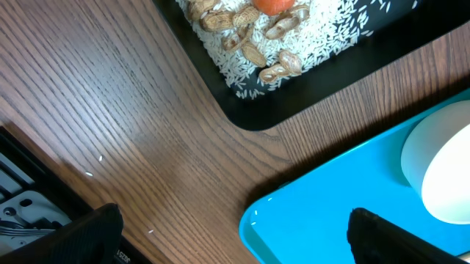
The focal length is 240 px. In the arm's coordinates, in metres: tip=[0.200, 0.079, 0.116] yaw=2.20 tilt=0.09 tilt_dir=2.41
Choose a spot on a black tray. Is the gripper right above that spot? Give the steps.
Black tray: pixel (405, 28)
Spot straight below the gripper: (222, 111)
Offset right in the picture ≈ 0.135 m
Offset up in the picture ≈ 0.068 m
Picture right, in the arm's axes = (cos(yaw), sin(yaw)) = (cos(2.20), sin(2.20)) = (-0.589, 0.808)
Picture up, in the arm's axes = (-sin(yaw), cos(yaw)) = (-0.808, -0.589)
Move = offset right · picture right + offset up · picture up = 0.135 · (-0.589, 0.808) + 0.068 · (-0.808, -0.589) = (-0.134, 0.069) m
Target = tip + move = (0.200, 0.079) + (-0.134, 0.069) = (0.066, 0.148) m
Length of the move = √((-0.134)² + 0.069²) = 0.151 m
Lined up (within 0.02 m)? 0.151 ≥ 0.02, so no
